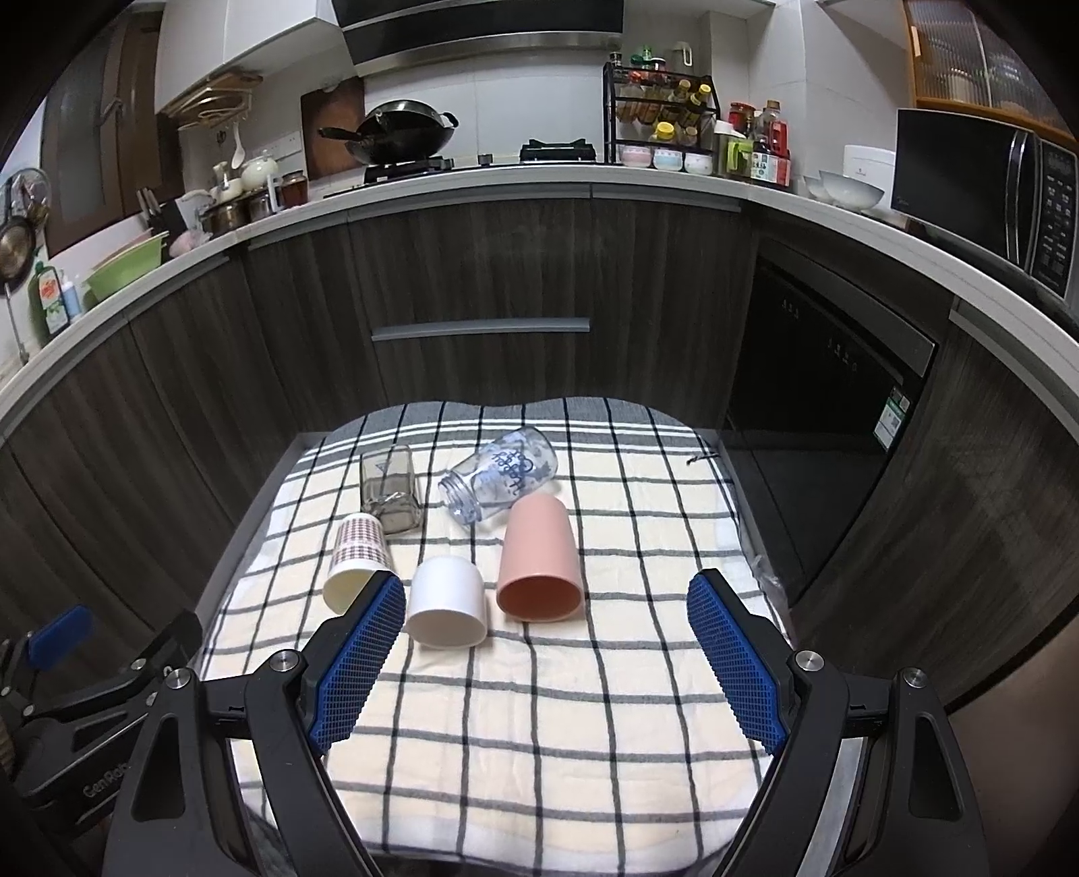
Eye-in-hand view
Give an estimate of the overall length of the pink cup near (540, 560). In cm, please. Best guess, 12.4 cm.
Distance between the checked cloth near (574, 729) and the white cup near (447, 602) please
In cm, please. They're about 14.6 cm apart.
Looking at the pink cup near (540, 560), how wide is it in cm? Looks like 6.8 cm.
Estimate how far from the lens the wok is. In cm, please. 81.8 cm, roughly.
